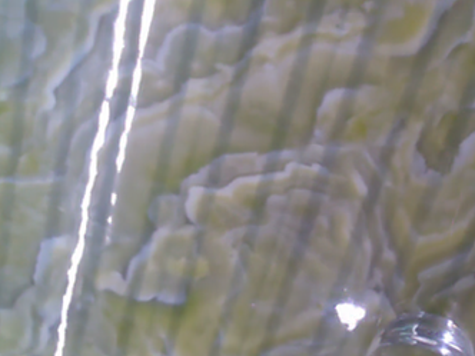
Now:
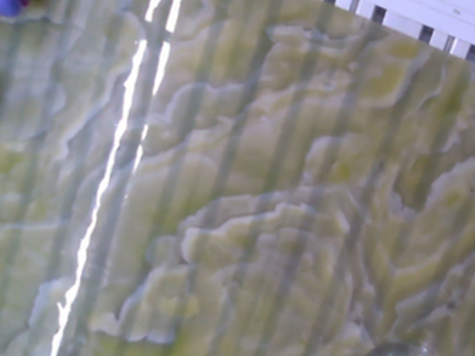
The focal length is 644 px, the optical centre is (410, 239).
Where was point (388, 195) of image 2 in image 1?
[410, 155]
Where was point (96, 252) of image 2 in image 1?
[96, 210]
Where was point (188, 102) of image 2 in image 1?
[181, 46]
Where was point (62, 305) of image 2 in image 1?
[69, 266]
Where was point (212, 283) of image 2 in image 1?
[221, 245]
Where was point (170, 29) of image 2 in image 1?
out of view
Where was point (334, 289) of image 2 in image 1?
[351, 255]
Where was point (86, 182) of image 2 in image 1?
[78, 135]
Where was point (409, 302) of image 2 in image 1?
[433, 271]
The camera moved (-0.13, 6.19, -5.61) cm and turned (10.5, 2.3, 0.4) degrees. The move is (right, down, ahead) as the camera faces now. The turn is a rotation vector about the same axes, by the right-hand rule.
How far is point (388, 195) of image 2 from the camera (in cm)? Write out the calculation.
Match in image 1: (410, 155)
Lens distortion: small
Without the rotation = (410, 155) rotated by (-10.5, -2.3, -0.4) degrees = (384, 274)
Parallax in y = 274 - 195 = 79 px
Pixels from centre = 274 - 239 = 35 px
Depth = (focal length · move down - pixels from centre · move ahead) / parallax = (644 · 6.19 - 35 · (-5.61)) / 79 = (3986.36 - (-196.35)) / 79 = 4182.71 / 79 = 52.9 cm
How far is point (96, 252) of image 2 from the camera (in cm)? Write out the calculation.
Match in image 1: (96, 210)
Lens distortion: small
Without the rotation = (96, 210) rotated by (-10.5, -2.3, -0.4) degrees = (60, 332)
Parallax in y = 332 - 252 = 80 px
Pixels from centre = 332 - 239 = 93 px
Depth = (focal length · move down - pixels from centre · move ahead) / parallax = (644 · 6.19 - 93 · (-5.61)) / 80 = (3986.36 - (-521.73)) / 80 = 4508.09 / 80 = 56.4 cm
